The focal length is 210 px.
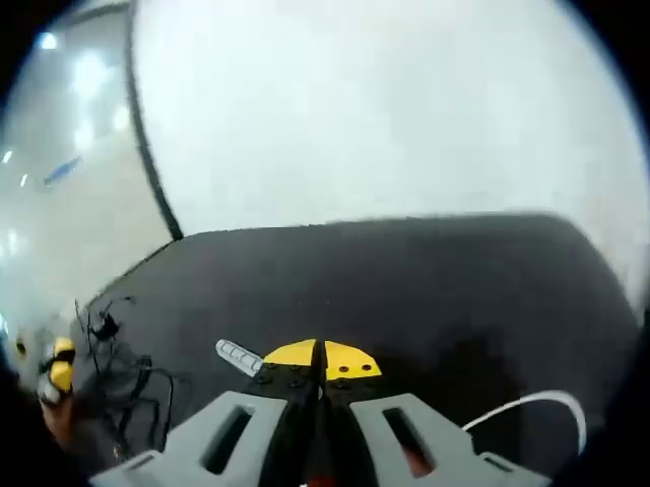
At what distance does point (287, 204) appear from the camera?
1.562 ft

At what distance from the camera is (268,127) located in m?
0.391

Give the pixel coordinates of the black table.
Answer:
(406,284)

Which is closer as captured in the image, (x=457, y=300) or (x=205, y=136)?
(x=457, y=300)

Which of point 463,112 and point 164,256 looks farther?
point 164,256

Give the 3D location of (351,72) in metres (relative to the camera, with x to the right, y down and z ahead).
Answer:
(0.047, -0.280, 0.271)

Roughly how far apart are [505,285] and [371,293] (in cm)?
15.3

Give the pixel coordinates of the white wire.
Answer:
[555,396]

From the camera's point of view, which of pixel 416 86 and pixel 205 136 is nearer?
pixel 416 86

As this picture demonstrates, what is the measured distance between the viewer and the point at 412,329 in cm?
16.6

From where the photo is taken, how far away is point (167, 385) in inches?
5.77

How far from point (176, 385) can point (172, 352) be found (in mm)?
59

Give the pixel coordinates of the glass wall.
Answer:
(60,172)

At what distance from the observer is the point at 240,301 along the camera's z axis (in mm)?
271

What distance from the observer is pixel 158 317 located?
0.273 metres

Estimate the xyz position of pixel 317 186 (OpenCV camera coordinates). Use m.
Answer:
(-0.012, -0.111, 0.420)

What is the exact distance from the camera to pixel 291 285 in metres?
0.279

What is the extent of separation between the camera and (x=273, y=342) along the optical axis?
7.64 inches

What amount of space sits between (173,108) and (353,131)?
23.93 inches

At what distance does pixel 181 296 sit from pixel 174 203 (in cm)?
59.7
